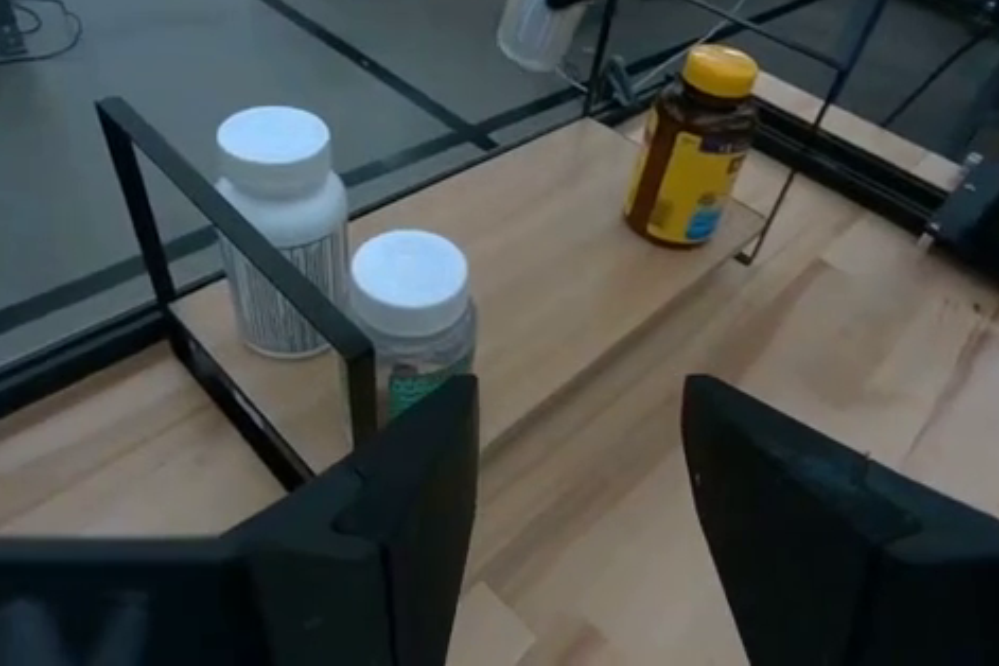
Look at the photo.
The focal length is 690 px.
> How much more forward travel do the fingers need to be level with the yellow cap?
a) 0.776 m b) 0.361 m
b
> What planar move lines the claw up with the yellow cap, no forward motion?
a) left 0.111 m, then up 0.038 m b) right 0.111 m, then down 0.038 m c) left 0.111 m, then down 0.038 m d) right 0.111 m, then up 0.038 m
d
> Need the vertical delta between the gripper's pointing axis and the white-capped bottle at column 537, row 30 in gripper coordinates.
a) up 0.063 m b) down 0.063 m
a
> How far to go forward till I'm level with the small white bottle at column 278, row 185?
a) 0.449 m b) 0.221 m
b
> Camera view: the small white bottle at column 278, row 185 left or right of the gripper?
a) right b) left
b
> How far away along the pointing direction is the white-capped bottle at column 537, row 30 from the gripper fingertips?
a) 0.191 m b) 0.406 m
b
